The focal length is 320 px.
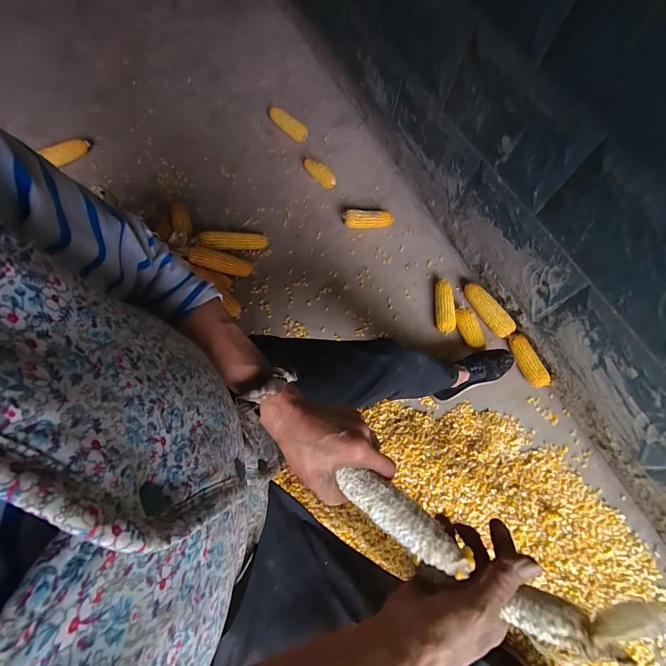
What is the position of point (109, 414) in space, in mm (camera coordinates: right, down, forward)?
(-90, 33, 130)

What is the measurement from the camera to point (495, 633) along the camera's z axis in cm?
24.6

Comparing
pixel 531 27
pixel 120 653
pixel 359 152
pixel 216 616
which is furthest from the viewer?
pixel 359 152

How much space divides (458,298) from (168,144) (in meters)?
1.268

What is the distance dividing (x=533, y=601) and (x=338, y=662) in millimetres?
153

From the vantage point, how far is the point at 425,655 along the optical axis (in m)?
0.230

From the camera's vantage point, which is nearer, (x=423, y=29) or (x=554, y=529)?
(x=554, y=529)

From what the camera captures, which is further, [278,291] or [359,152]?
[359,152]

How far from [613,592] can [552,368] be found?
20.73 inches

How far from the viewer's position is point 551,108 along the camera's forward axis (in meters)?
0.640

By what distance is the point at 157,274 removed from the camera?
0.902ft

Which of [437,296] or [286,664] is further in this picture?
[437,296]

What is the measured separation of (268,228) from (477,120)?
26.66 inches

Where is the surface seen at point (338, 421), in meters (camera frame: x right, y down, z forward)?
(0.005, 0.085, 0.307)

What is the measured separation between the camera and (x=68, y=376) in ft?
0.401

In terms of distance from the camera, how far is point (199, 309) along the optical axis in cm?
29.1

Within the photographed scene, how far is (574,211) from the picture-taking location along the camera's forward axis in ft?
2.181

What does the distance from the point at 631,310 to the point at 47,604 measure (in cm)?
87.3

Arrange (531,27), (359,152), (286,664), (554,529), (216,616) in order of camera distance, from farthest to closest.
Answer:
(359,152) > (554,529) > (531,27) > (286,664) > (216,616)

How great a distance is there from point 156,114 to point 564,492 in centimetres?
182.3

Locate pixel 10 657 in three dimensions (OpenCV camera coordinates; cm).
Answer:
(-8.8, 8.9, 8.8)

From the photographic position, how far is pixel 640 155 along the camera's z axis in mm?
542

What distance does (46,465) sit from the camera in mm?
102
